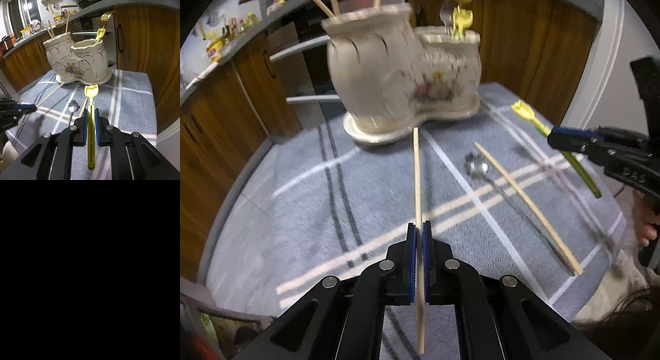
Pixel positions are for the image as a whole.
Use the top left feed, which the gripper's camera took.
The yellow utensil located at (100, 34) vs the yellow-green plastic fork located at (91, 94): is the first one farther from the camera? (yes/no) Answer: yes
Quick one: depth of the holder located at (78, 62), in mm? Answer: about 187 millimeters
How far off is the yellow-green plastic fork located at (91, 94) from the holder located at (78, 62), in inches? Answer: about 3.4 inches
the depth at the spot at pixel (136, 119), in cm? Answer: about 14.9 centimeters
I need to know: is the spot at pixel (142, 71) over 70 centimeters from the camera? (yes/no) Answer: no
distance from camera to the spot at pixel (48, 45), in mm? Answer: about 175 millimeters
